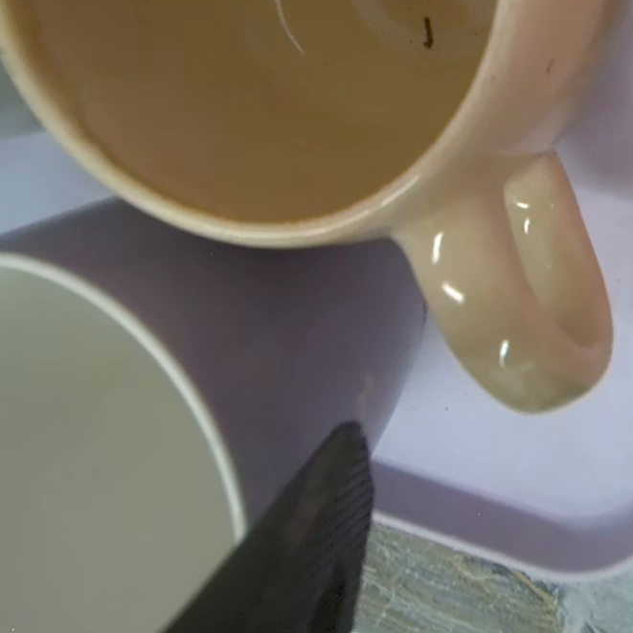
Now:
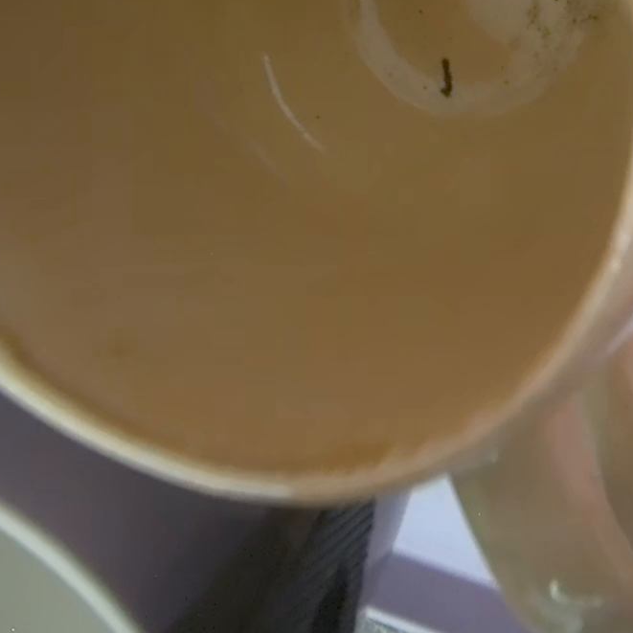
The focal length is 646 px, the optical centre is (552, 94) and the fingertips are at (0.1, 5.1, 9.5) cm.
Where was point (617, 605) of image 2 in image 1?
[546, 367]
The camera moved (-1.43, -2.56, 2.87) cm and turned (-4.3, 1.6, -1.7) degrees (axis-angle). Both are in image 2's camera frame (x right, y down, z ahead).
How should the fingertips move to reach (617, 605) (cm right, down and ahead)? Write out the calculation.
In image 1: (546, 367)
Lens distortion: small
With the camera's turn undone = (546, 367) rotated by (4.3, -1.6, 1.7) degrees = (521, 311)
Shift in y = 311 - 605 = -294 px
Pixels from centre = 311 - 94 = 217 px
Depth = (focal length × move down - pixels from centre × move ahead) / shift = (646 × (-2.56) - 217 × 2.87) / (-294) = (-1653.76 - 622.79) / (-294) = -2276.55 / (-294) = 7.7 cm
Right of the camera ≈ 0.8 cm
Down from the camera ≈ 5.7 cm
From the fingertips = (right, down, depth) - fingertips = (0.8, 5.7, 7.7) - (0.1, 5.1, 9.5) = (0.7, 0.6, -1.8) cm
Between the fingers? yes
